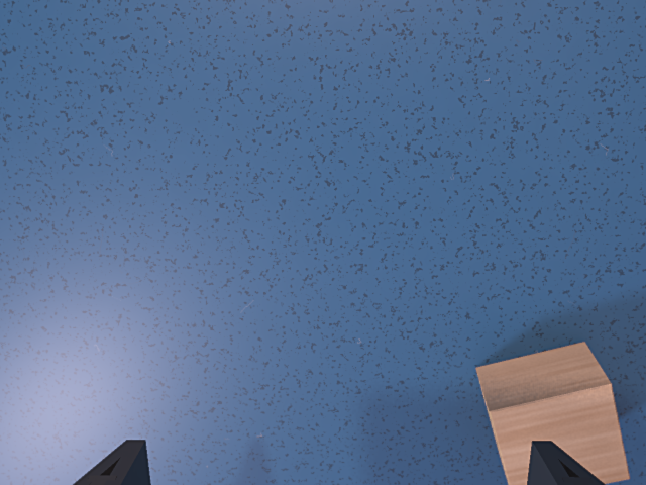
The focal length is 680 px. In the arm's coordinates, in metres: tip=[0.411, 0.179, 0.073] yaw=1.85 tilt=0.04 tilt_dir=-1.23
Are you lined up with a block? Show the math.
Block: pixel (554, 411)
Going straight down, the gripper lands at: (348, 266)
Offset right in the image ≈ 0.072 m
Offset up in the image ≈ -0.042 m
Image right, in the arm's axes = (cos(yaw), sin(yaw)) = (cos(1.85), sin(1.85)) = (-0.276, 0.961)
Image up, in the arm's axes = (-sin(yaw), cos(yaw)) = (-0.961, -0.276)
Move = offset right · image right + offset up · image up = 0.072 · (-0.276, 0.961) + (-0.042) · (-0.961, -0.276) = (0.020, 0.081) m
Goal = tip + move = (0.411, 0.179) + (0.020, 0.081) = (0.431, 0.260) m
Distance to move = √(0.020² + 0.081²) = 0.083 m
Lined up (within 0.02 m)? 0.083 ≥ 0.02, so no
